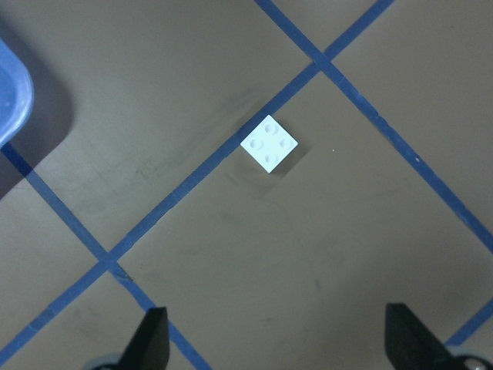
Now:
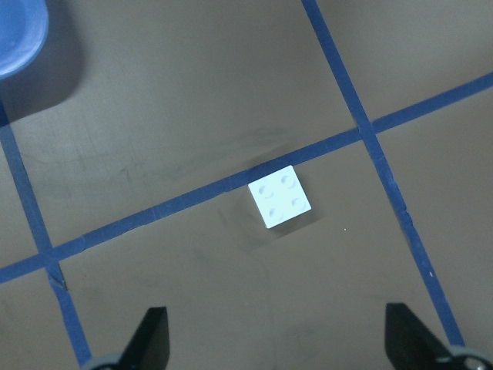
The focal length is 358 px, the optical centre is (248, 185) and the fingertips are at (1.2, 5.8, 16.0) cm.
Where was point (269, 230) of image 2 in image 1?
[271, 174]
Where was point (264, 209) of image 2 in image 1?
[260, 158]
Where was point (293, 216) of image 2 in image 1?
[286, 155]
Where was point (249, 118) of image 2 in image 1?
[222, 89]
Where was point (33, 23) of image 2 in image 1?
[19, 81]
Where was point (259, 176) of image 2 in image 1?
[246, 133]
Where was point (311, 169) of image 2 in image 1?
[287, 112]
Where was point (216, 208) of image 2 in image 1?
[223, 173]
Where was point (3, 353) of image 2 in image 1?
[103, 346]
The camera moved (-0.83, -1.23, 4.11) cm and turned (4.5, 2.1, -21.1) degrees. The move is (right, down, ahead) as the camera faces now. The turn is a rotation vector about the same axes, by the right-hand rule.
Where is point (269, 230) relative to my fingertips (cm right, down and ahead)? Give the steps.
Match in image 1: (271, 174)
Lens distortion: small
Without the rotation = (271, 174) rotated by (-4.5, -2.1, 21.1) degrees = (255, 208)
Parallax in y = 208 - 230 = -22 px
Pixels from centre = 208 - 185 = 23 px
Depth = (focal length * move down - pixels from centre * move ahead) / parallax = (358 * (-1.23) - 23 * 4.11) / (-22) = (-440.34 - 94.53) / (-22) = -534.87 / (-22) = 24.3 cm
Right of the camera = (x - centre x) * depth / focal length = (269 - 248) * 24.3 / 358 = 1.4 cm
Down from the camera = (y - centre y) * depth / focal length = (230 - 185) * 24.3 / 358 = 3.1 cm
From the fingertips = (right, down, depth) - fingertips = (1.4, 3.1, 24.3) - (1.2, 5.8, 16.0) = (0.2, -2.7, 8.3) cm
Is that point where the fingertips would close? no
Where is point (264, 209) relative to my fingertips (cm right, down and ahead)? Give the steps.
Match in image 1: (260, 158)
Lens distortion: small
Without the rotation = (260, 158) rotated by (-4.5, -2.1, 21.1) degrees = (251, 189)
Parallax in y = 189 - 209 = -20 px
Pixels from centre = 189 - 185 = 4 px
Depth = (focal length * move down - pixels from centre * move ahead) / parallax = (358 * (-1.23) - 4 * 4.11) / (-20) = (-440.34 - 16.44) / (-20) = -456.78 / (-20) = 22.8 cm
Right of the camera = (x - centre x) * depth / focal length = (264 - 248) * 22.8 / 358 = 1.0 cm
Down from the camera = (y - centre y) * depth / focal length = (209 - 185) * 22.8 / 358 = 1.5 cm
From the fingertips = (right, down, depth) - fingertips = (1.0, 1.5, 22.8) - (1.2, 5.8, 16.0) = (-0.2, -4.3, 6.8) cm
Is that point where the fingertips would close? no
